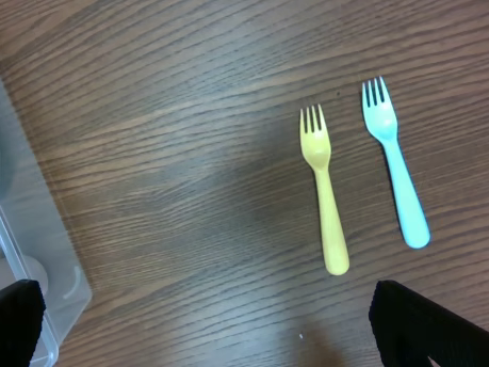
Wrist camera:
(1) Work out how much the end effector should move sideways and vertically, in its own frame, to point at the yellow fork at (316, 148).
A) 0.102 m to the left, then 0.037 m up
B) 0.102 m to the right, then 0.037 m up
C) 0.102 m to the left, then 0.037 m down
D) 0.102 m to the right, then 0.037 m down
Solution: D
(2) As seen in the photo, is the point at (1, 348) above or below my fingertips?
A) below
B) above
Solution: A
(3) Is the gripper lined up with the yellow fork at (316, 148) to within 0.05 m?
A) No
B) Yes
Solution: A
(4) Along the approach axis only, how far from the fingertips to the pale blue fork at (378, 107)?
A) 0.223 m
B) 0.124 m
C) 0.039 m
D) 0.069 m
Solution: A
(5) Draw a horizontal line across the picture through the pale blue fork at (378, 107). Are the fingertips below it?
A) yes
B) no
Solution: A
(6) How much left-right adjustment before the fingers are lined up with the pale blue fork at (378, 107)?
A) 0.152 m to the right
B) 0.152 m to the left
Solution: A
